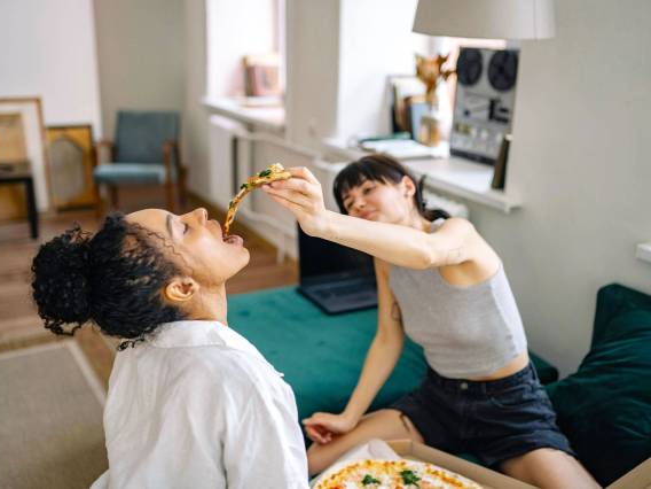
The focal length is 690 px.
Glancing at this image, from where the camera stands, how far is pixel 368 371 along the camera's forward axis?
79.6 inches

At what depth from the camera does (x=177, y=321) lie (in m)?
1.21

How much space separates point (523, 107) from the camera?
2.47m

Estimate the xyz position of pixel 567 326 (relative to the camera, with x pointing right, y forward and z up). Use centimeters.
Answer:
(85, 243, -29)

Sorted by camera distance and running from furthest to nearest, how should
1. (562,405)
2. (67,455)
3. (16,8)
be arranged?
(16,8), (67,455), (562,405)

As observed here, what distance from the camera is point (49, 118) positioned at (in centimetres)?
531

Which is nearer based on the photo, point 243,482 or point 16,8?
point 243,482

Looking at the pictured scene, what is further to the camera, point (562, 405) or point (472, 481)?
point (562, 405)

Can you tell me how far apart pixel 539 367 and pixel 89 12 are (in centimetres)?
444

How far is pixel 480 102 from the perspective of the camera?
315 cm

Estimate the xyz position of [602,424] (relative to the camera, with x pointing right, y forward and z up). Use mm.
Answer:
(701, 1758, -455)

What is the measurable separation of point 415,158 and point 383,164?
1.45m

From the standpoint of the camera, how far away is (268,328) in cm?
261

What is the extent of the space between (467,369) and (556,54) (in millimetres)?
1128

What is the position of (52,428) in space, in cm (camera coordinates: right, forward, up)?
(-105, 265, -71)

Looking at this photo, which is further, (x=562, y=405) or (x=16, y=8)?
(x=16, y=8)

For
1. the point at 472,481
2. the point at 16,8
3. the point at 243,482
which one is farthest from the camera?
the point at 16,8

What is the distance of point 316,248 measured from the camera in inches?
123

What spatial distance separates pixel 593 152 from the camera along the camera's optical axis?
2225 mm

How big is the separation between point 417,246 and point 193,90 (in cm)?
474

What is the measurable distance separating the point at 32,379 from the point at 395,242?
217cm

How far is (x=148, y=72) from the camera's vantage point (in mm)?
6017

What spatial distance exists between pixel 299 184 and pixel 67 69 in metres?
4.60
